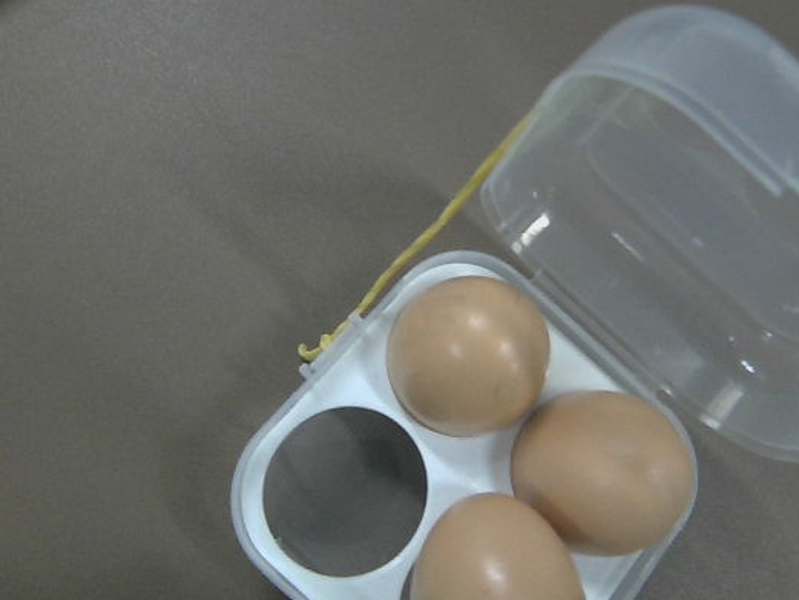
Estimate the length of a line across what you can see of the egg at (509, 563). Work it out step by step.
Real size ~ 3.7 cm
Endpoints: (416, 563), (574, 563)
Size in pixels = 574 - 416 = 158 px
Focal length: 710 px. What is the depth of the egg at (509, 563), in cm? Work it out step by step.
Distance = focal length * real size / size in pixels = 710 * 3.7 / 158 = 16.6 cm
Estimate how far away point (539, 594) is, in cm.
15.5
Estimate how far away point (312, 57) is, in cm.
24.7
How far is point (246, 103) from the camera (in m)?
0.24
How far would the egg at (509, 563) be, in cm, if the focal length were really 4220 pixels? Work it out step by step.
Distance = focal length * real size / size in pixels = 4220 * 3.7 / 158 = 98.8 cm
